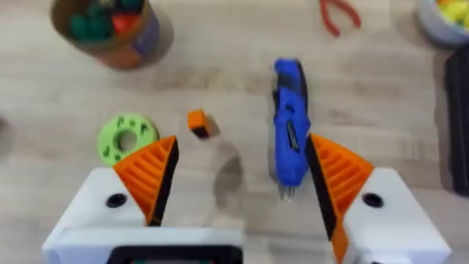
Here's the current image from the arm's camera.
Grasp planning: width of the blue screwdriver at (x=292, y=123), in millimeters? I'd estimate 49 mm.
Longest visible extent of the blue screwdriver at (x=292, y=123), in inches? Maybe 8.3 in.
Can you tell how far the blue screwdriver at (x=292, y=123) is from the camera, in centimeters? 38.6 cm from the camera.
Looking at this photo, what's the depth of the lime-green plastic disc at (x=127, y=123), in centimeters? It's roughly 41.5 cm from the lens.
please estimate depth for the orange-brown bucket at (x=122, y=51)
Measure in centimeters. Depth: 39.4 cm.
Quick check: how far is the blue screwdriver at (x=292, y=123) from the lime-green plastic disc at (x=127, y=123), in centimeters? Looks like 24.9 cm.
